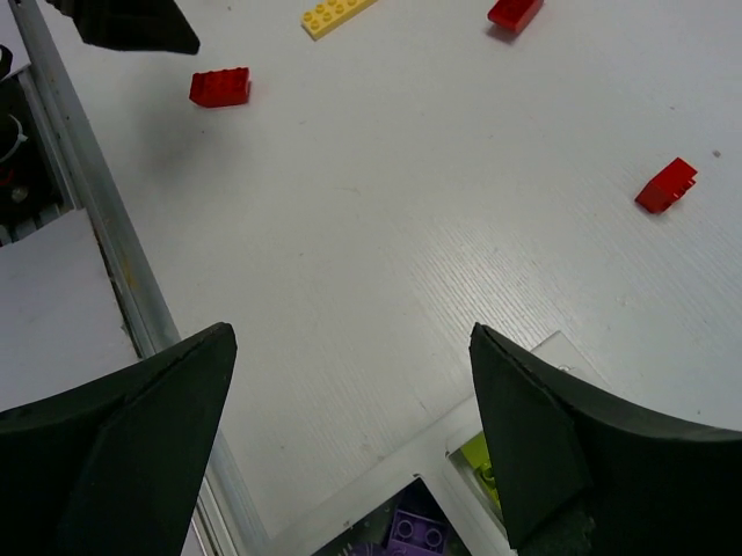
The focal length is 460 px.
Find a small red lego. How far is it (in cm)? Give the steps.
Position in the image: (668, 185)
Opposite edges: (656, 176), (679, 199)
Span in pixels = sqrt((679 - 656)^2 + (199 - 176)^2) = 33 px
Real span: about 2.5 cm
Depth = focal length * real span / span in pixels = 460 * 2.5 / 33 = 34.8 cm
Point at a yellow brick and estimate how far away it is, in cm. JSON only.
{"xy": [320, 22], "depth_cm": 48.9}
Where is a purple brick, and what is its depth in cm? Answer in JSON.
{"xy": [415, 535], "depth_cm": 25.5}
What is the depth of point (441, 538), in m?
0.25
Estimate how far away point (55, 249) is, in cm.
46.4
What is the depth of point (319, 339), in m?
0.39
